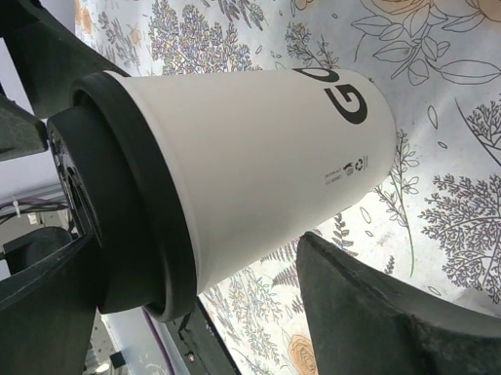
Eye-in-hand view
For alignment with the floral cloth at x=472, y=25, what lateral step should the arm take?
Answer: 92 mm to the right
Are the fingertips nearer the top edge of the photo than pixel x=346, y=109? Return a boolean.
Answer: false
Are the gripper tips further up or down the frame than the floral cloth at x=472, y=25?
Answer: down
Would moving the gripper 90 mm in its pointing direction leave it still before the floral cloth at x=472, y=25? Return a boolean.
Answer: false
